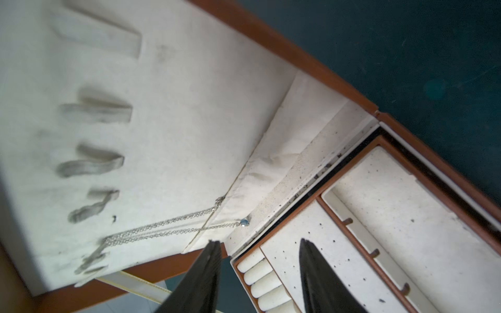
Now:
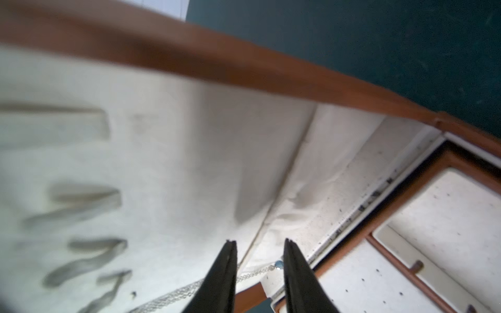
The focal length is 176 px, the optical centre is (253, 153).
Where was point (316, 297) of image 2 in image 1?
on the gripper
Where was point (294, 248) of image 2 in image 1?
on the gripper
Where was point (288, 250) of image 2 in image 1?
on the gripper
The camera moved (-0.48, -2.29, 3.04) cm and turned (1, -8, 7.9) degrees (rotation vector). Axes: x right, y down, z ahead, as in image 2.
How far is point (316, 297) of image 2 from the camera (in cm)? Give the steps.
Same point in image 1: it moves with the camera, so can't triangulate
Estimated depth ≈ 6.0 cm
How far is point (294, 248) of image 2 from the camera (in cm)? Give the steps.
Same point in image 1: it moves with the camera, so can't triangulate
Estimated depth ≈ 8.6 cm
